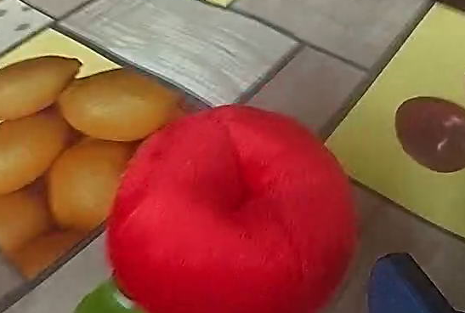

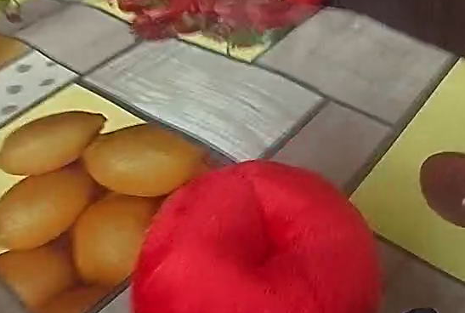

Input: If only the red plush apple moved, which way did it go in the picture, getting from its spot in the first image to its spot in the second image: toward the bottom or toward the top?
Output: toward the bottom
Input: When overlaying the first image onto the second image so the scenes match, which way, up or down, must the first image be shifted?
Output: down
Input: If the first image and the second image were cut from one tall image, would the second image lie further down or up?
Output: up
